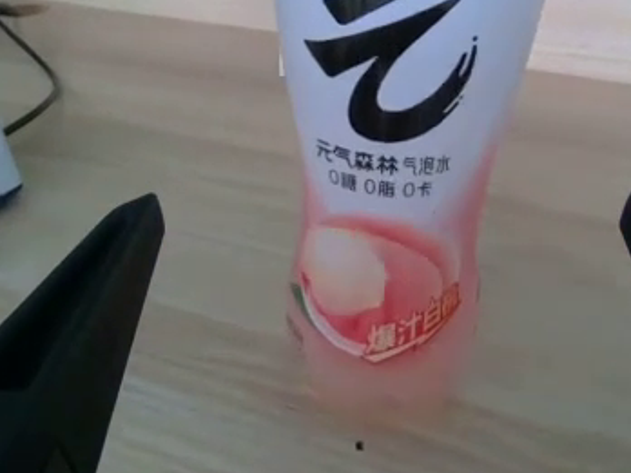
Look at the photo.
Not the pixel distance, the real one: how far is the bottle at pixel 388,125 from the spot at pixel 403,66? Roughly is fine. Write numbers in words.
Fifteen millimetres.
checking depth order, the bottle at pixel 388,125 or the spot at pixel 31,212 nearer the camera?
The bottle at pixel 388,125.
I'm trying to figure out if the spot at pixel 278,446 or the spot at pixel 403,66 is closer to the camera. Which?
The spot at pixel 403,66.
Tell me the distance between the camera and the spot at pixel 521,347. Roughly is fine. Write numbers in words.
Two hundred thirty-nine millimetres.
Compare the spot at pixel 428,107 with the spot at pixel 97,6: which one is closer to the camera?
The spot at pixel 428,107.
